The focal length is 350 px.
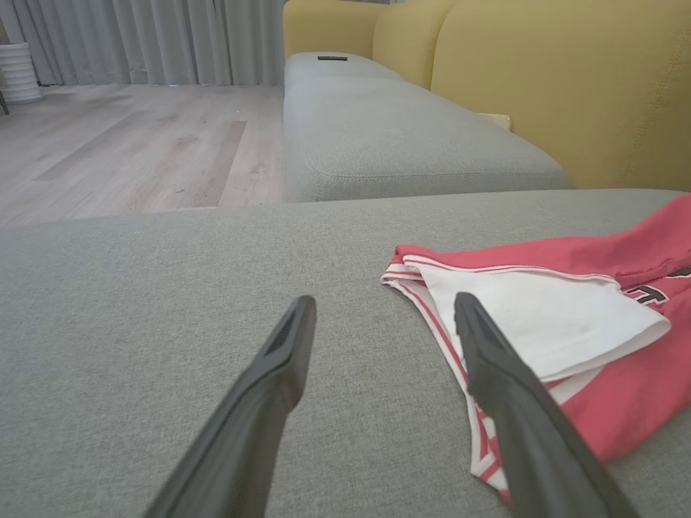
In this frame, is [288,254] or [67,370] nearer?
[67,370]

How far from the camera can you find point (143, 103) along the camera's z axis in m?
2.63

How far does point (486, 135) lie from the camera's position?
2.498 feet

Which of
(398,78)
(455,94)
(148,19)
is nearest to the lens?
(455,94)

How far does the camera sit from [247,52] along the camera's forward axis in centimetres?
329.3

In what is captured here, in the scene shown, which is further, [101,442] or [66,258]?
[66,258]

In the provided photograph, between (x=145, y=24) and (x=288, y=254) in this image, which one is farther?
(x=145, y=24)

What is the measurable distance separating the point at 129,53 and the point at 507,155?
363.7 centimetres

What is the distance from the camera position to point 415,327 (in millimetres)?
234

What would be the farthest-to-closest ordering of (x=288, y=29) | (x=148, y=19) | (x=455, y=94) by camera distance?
(x=148, y=19) → (x=288, y=29) → (x=455, y=94)

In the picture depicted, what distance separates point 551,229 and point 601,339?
182 mm

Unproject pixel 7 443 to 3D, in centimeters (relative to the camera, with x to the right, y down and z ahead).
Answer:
(-16.9, 9.2, 17.8)

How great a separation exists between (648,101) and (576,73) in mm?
191

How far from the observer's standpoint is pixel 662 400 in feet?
0.57

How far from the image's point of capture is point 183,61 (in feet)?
10.68

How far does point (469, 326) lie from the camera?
0.287ft

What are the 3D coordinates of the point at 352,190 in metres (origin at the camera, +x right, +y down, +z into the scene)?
(0.013, -0.118, 0.610)

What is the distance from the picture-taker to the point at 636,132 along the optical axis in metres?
0.59

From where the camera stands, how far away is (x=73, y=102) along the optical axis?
8.621 ft

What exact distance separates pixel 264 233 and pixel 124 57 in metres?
3.76

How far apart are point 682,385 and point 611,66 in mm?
699

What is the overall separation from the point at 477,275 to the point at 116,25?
394.2 cm

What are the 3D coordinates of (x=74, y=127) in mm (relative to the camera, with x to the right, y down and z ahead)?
(-1493, -726, 2072)
